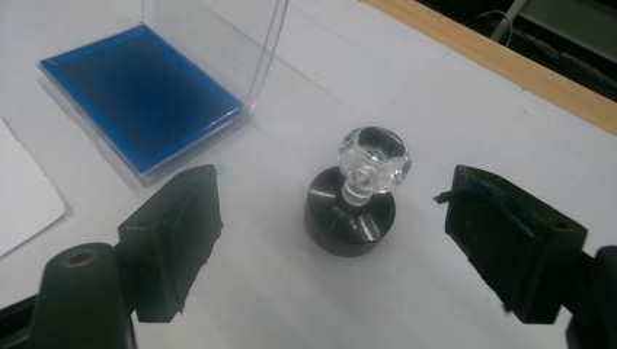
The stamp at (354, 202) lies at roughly 174 mm from the camera.
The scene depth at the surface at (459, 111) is 278 mm.
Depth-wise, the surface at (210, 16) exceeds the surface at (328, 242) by 133 mm.
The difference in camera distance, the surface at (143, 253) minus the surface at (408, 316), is -111 mm.
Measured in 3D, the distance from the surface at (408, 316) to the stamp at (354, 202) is 70 mm.
